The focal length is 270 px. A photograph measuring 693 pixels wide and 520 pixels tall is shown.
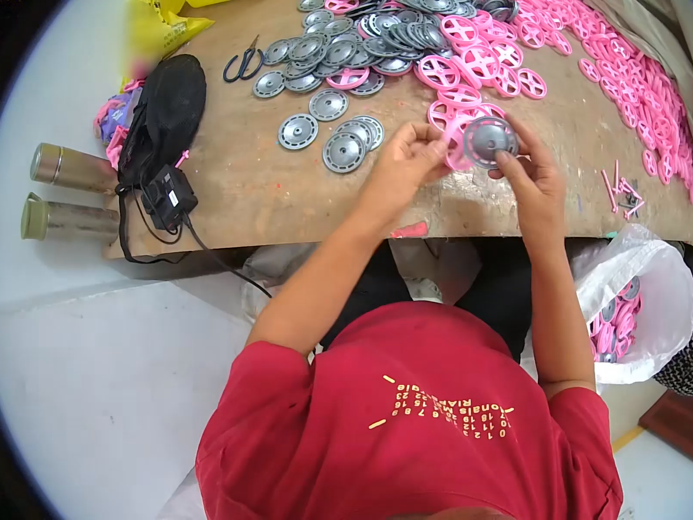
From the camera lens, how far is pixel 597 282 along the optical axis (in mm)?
255

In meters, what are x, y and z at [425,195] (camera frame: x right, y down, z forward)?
(0.104, -0.086, 0.336)

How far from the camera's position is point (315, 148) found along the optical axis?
0.348m

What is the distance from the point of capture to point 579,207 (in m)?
0.308

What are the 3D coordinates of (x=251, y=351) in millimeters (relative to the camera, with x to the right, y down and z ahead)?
(-111, 102, 277)

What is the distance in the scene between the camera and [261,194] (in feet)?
1.157

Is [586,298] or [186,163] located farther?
[186,163]

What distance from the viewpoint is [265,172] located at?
1.165 feet

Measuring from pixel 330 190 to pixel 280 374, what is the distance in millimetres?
233

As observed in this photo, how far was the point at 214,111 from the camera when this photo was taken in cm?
36.5

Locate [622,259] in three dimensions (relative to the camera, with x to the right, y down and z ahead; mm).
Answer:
(397, -3, 227)

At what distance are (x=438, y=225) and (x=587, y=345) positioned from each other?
0.830ft

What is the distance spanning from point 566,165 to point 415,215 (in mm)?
293

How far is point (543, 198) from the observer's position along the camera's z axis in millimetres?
193

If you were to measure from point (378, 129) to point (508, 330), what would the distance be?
0.568m

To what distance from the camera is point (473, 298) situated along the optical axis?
23.38 inches

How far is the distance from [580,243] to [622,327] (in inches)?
9.51

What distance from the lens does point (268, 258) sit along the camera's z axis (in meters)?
0.914

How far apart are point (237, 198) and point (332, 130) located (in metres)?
0.167
